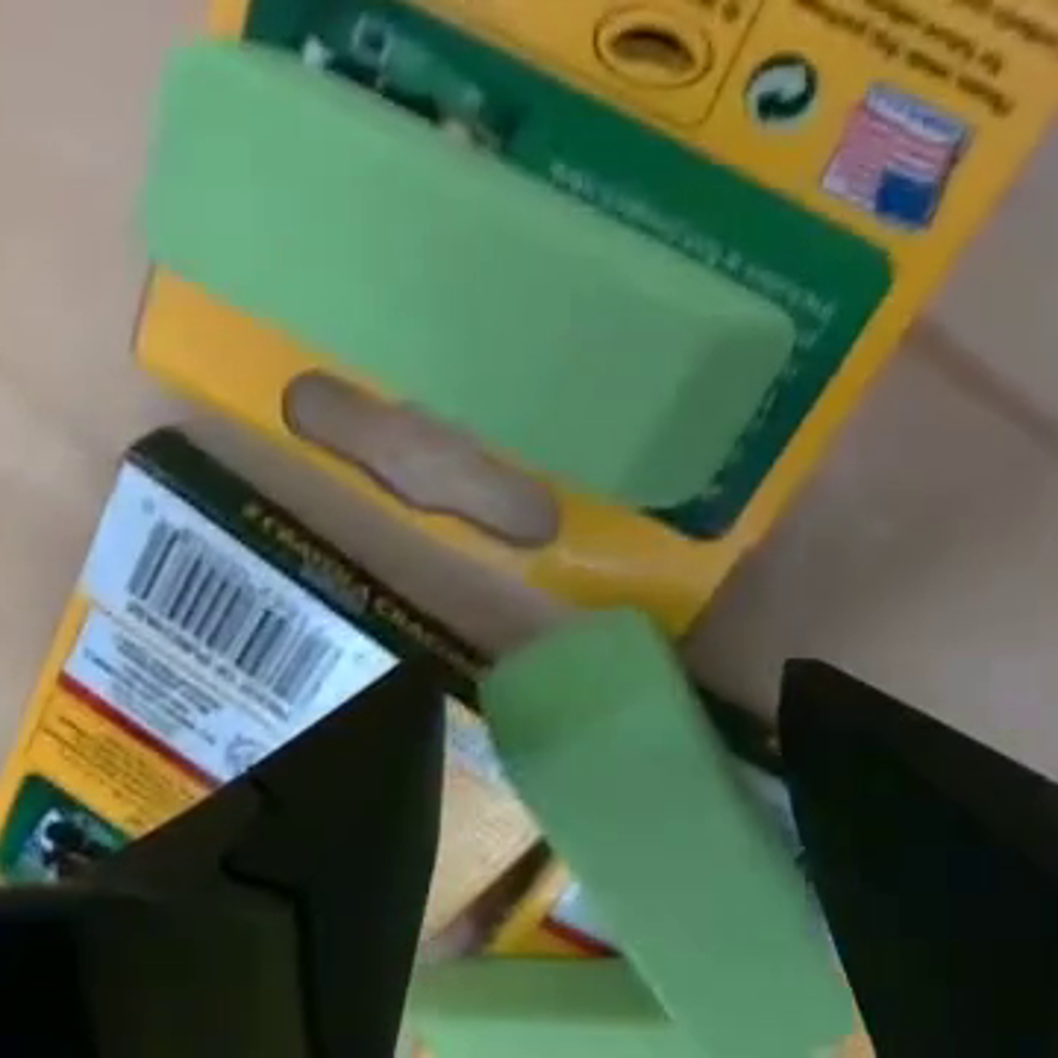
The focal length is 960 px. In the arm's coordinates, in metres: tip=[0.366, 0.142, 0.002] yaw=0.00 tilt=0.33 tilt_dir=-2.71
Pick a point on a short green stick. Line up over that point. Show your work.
Short green stick: pixel (609, 794)
Going straight down, the gripper lands at: (616, 696)
Offset right in the image ≈ 0.002 m
Offset up in the image ≈ -0.006 m
Image right, in the arm's axes = (cos(yaw), sin(yaw)) = (cos(0.00), sin(0.00)) = (1.000, 0.000)
Image up, in the arm's axes = (-sin(yaw), cos(yaw)) = (0.000, 1.000)
Move = offset right · image right + offset up · image up = 0.002 · (1.000, 0.000) + (-0.006) · (0.000, 1.000) = (0.002, -0.006) m
Goal = tip + move = (0.366, 0.142) + (0.002, -0.006) = (0.368, 0.136) m
Distance to move = √(0.002² + (-0.006)²) = 0.006 m
Already lined up (within 0.02 m)? 0.006 < 0.02, so yes
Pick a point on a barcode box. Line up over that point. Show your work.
Barcode box: pixel (186, 636)
Going straight down, the gripper lands at: (616, 696)
Offset right in the image ≈ -0.058 m
Offset up in the image ≈ -0.005 m (measured in the arm's xy plane; from this camera angle, the point appears above the landing spot)
Image right, in the arm's axes = (cos(yaw), sin(yaw)) = (cos(0.00), sin(0.00)) = (1.000, 0.000)
Image up, in the arm's axes = (-sin(yaw), cos(yaw)) = (0.000, 1.000)
Move = offset right · image right + offset up · image up = -0.058 · (1.000, 0.000) + (-0.005) · (0.000, 1.000) = (-0.058, -0.005) m
Goal = tip + move = (0.366, 0.142) + (-0.058, -0.005) = (0.308, 0.137) m
Distance to move = √((-0.058)² + (-0.005)²) = 0.058 m
Already lined up (within 0.02 m)? 0.058 ≥ 0.02, so no
